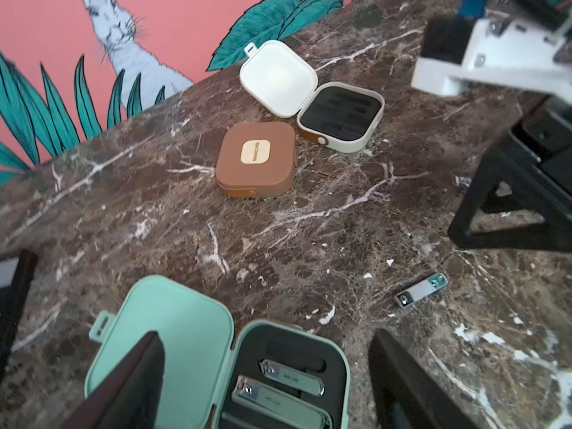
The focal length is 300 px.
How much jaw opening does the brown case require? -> approx. 110 mm
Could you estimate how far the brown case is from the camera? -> approx. 406 mm
